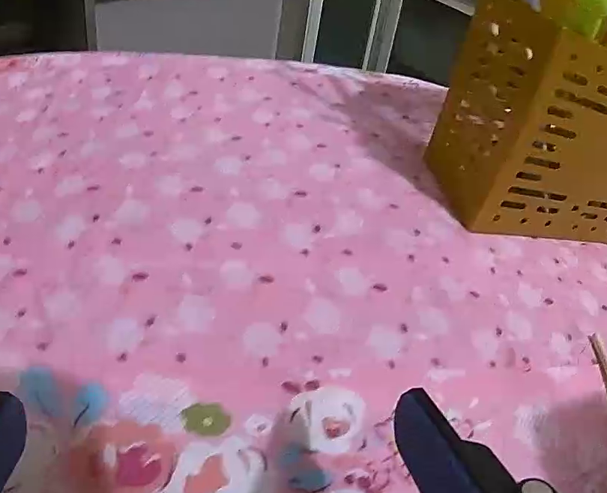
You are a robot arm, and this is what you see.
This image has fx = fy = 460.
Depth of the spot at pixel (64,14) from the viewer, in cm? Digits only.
75.2

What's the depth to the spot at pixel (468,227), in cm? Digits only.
25.9

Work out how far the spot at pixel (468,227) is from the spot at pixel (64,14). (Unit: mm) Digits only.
870

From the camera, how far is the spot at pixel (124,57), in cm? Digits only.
33.4

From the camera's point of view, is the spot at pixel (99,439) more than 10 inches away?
no

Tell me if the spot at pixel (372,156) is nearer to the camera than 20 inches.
yes

